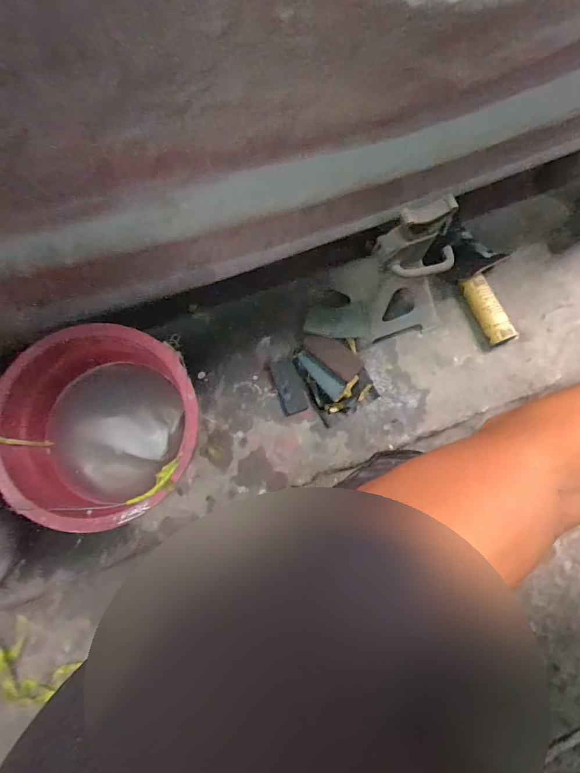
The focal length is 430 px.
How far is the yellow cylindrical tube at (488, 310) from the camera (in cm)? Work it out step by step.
Edges: (466, 279), (504, 343)
True size ≈ 15.1 cm
Size in the image = √((504 - 466)² + (343 - 279)²) = 74 px
Distance = focal length × true size / size in the image = 430 × 15.1 / 74 = 87.7 cm
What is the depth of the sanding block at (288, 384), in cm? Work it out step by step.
Edges: (279, 360), (299, 413)
True size ≈ 10.9 cm
Size in the image = √((299 - 279)² + (413 - 360)²) = 57 px
Distance = focal length × true size / size in the image = 430 × 10.9 / 57 = 82.2 cm
